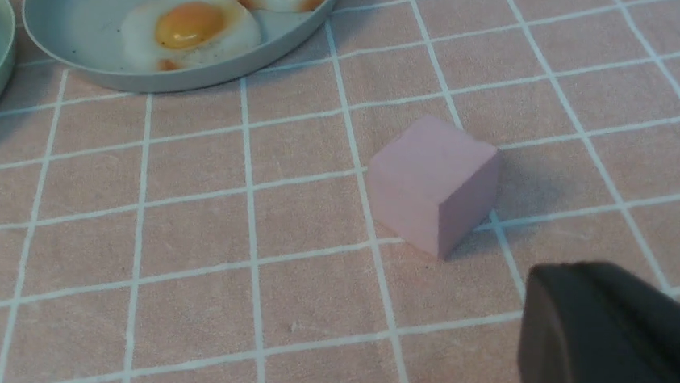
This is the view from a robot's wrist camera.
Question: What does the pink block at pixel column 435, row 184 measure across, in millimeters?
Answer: 49 millimeters

